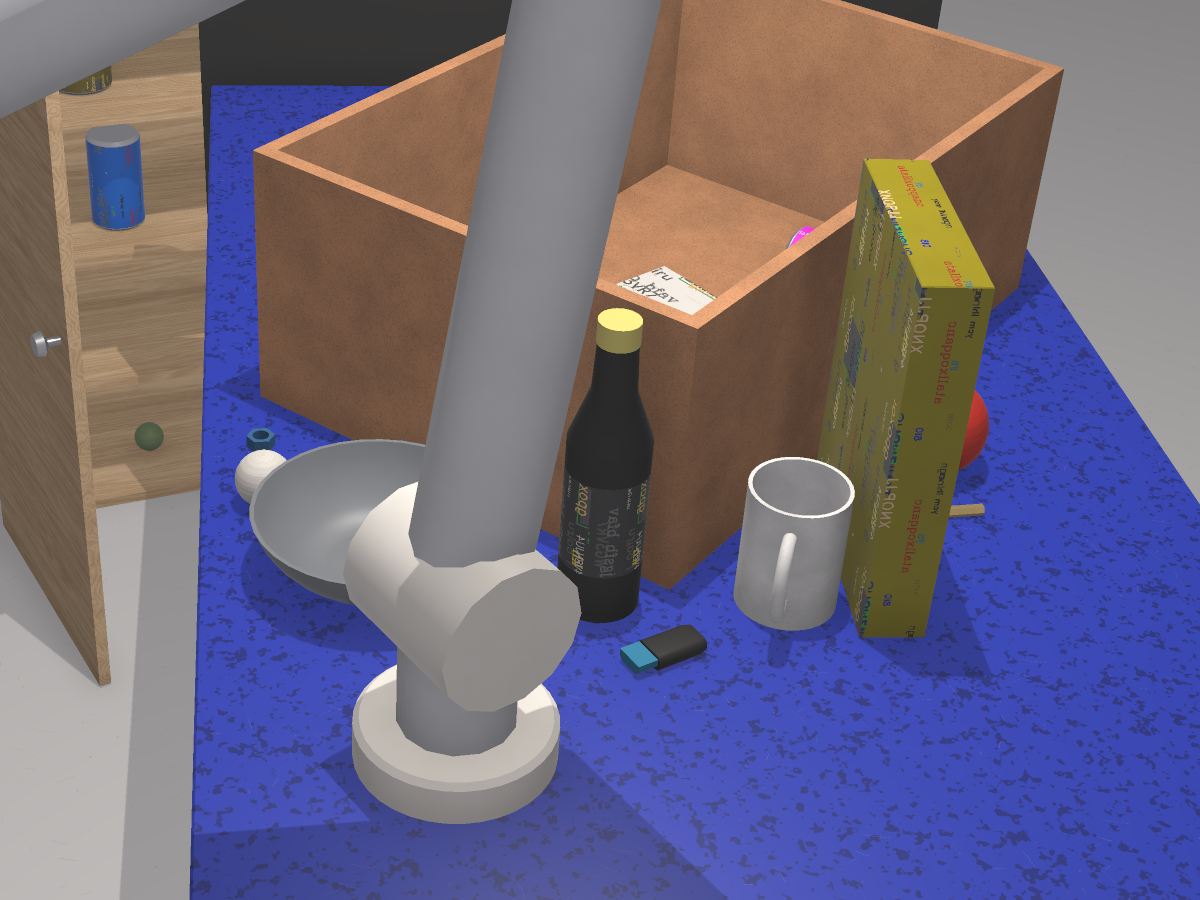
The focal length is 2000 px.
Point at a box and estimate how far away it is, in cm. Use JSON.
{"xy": [902, 388], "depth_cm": 130.9}
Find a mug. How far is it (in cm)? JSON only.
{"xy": [793, 546], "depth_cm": 136.5}
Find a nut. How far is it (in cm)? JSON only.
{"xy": [260, 439], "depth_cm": 157.7}
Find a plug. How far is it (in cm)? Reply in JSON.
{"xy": [664, 649], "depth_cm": 137.7}
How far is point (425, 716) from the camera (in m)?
1.229
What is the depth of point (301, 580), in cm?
137.0
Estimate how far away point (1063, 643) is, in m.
1.433
